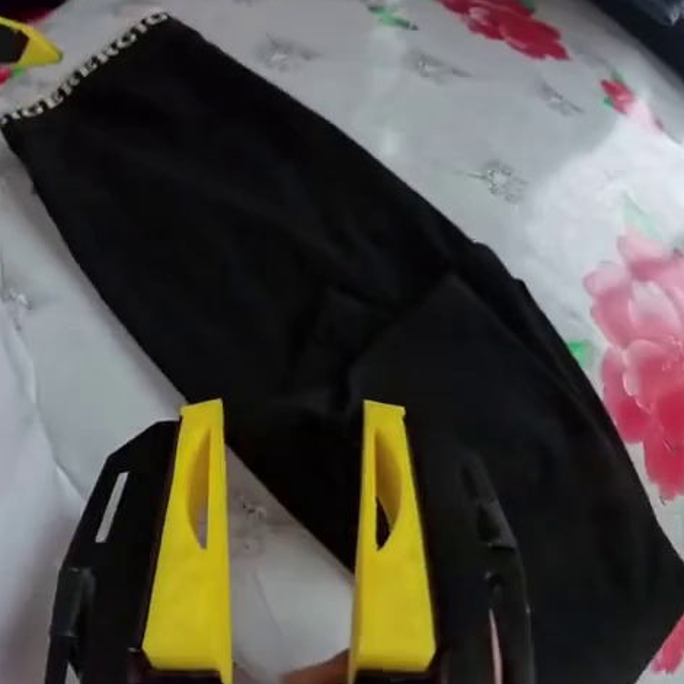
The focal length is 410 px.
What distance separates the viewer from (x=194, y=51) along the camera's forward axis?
0.914ft

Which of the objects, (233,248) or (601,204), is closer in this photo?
(233,248)

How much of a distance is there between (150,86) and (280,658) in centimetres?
41.3

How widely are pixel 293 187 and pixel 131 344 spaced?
0.14 metres

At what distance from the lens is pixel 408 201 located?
26.7 centimetres

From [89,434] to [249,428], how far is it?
101 mm

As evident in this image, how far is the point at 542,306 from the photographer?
28.1cm

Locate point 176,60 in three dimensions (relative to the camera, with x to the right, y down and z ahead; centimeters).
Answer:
(-11.9, -23.4, 27.6)

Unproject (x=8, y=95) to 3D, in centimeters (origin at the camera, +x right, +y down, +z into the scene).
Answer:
(-32.1, -27.8, 29.3)

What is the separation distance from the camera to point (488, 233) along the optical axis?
0.959 ft

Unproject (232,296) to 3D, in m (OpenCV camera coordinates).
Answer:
(-0.064, -0.028, 0.236)

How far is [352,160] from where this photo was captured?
0.28m

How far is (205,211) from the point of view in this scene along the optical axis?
0.815ft

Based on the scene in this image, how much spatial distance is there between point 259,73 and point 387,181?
6.53 inches

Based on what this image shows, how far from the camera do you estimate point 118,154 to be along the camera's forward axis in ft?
0.84

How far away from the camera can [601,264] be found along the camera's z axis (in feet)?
0.99

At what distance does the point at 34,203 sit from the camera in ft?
0.82

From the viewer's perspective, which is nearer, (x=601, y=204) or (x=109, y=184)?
(x=109, y=184)

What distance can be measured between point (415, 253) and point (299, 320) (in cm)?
8.7

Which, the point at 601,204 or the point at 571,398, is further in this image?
the point at 601,204

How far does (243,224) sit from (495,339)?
6.70 inches
